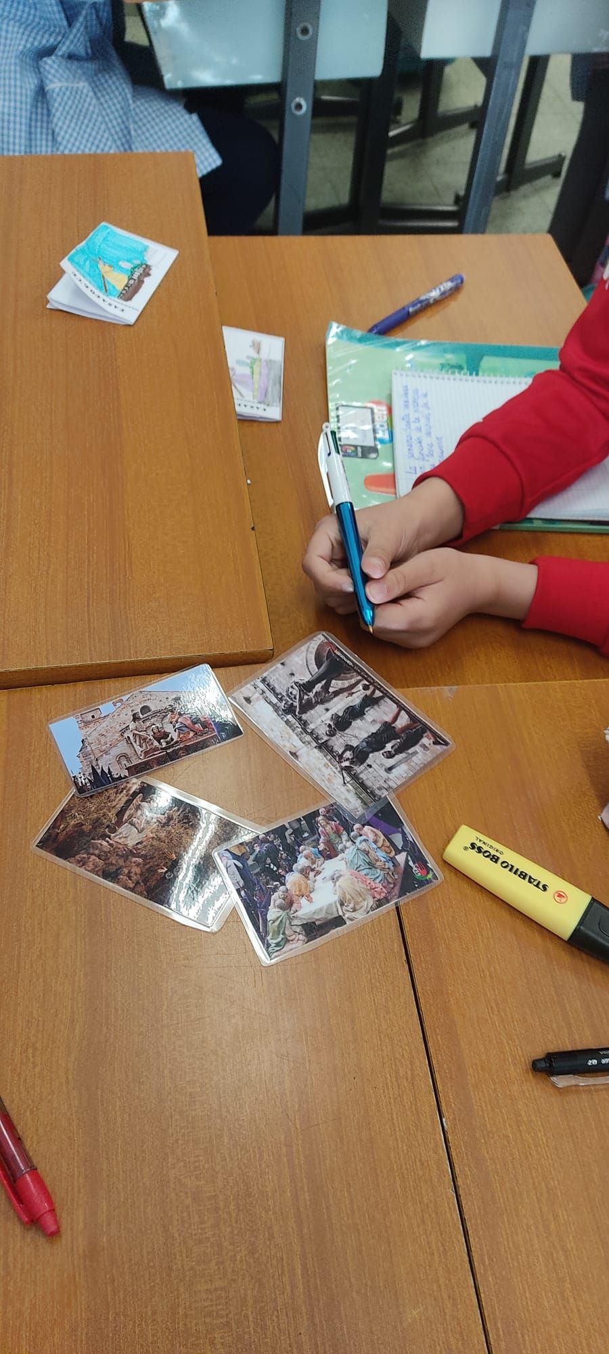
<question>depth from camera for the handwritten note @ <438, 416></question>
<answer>883 mm.</answer>
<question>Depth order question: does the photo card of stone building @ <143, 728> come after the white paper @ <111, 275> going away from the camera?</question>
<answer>No.</answer>
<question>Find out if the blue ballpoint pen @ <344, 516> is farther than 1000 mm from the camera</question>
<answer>No.</answer>
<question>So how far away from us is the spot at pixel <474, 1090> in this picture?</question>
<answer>561 mm.</answer>
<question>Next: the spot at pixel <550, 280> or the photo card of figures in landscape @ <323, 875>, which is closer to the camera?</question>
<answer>The photo card of figures in landscape @ <323, 875>.</answer>
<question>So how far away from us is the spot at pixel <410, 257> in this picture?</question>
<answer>996 mm.</answer>
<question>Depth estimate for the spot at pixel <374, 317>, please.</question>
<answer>948 mm.</answer>
